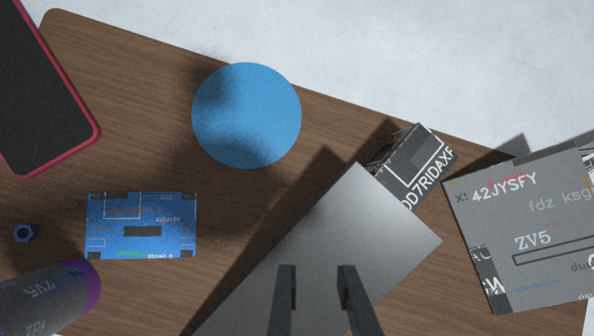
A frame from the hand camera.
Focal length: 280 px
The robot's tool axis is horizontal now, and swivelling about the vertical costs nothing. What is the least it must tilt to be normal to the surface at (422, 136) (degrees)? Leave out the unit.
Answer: 90
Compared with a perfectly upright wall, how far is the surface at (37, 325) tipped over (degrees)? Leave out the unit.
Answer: 0
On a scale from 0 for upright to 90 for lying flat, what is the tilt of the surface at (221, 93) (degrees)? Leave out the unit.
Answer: 90
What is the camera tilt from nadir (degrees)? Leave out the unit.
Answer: 7
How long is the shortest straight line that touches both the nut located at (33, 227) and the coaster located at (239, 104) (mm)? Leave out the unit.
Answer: 142
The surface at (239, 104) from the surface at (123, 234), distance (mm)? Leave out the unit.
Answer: 142
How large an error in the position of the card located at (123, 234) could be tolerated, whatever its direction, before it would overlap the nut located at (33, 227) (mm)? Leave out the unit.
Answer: 34
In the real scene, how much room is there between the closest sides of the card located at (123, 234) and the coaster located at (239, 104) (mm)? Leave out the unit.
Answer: 32
